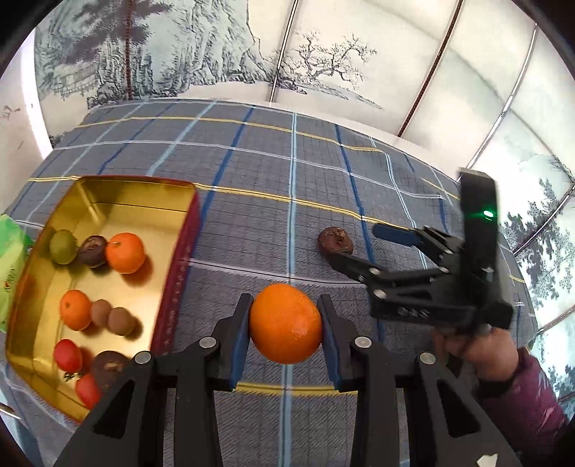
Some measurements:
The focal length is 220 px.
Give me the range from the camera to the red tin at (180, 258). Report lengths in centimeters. 16.8 cm
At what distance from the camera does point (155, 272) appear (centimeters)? 19.1 cm
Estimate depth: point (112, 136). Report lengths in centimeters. 30.8 cm
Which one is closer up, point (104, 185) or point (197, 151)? point (104, 185)
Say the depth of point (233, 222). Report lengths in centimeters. 24.7 cm
